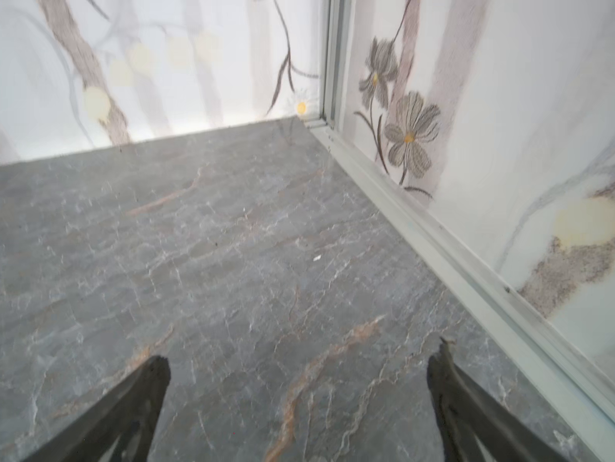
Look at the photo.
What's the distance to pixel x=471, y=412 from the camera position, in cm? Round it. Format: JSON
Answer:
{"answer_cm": 8}
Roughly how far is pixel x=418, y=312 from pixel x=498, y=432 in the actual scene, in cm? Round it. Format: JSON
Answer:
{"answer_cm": 15}
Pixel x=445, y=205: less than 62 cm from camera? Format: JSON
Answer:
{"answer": true}
